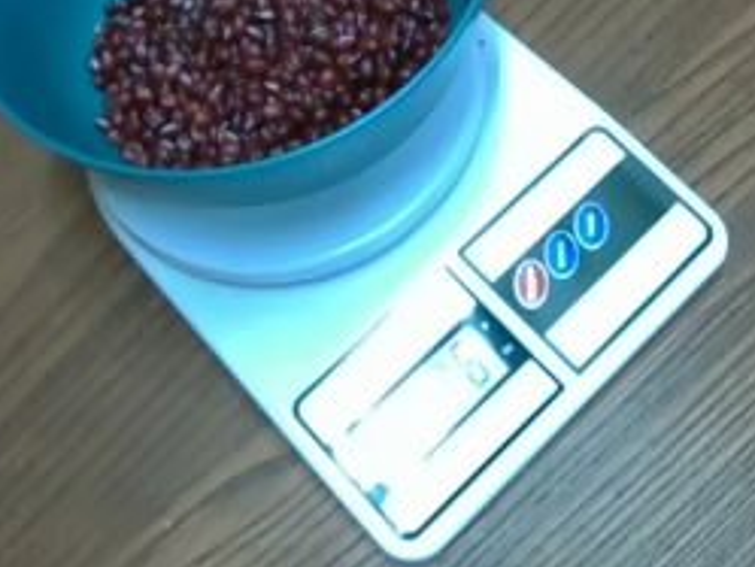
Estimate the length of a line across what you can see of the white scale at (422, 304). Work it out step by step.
True size ≈ 15.0 cm
Edge pixels: (243, 385), (554, 74)
Apparent size = √((554 - 243)² + (385 - 74)²) = 440 px
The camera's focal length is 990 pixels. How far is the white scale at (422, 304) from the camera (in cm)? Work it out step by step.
Distance from the camera = focal length · true size / apparent size = 990 · 15.0 / 440 = 33.8 cm
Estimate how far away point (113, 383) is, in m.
0.341
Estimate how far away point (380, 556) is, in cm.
30.8
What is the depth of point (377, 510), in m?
0.298
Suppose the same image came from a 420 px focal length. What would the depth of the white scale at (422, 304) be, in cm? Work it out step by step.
Distance from the camera = focal length · true size / apparent size = 420 · 15.0 / 440 = 14.3 cm
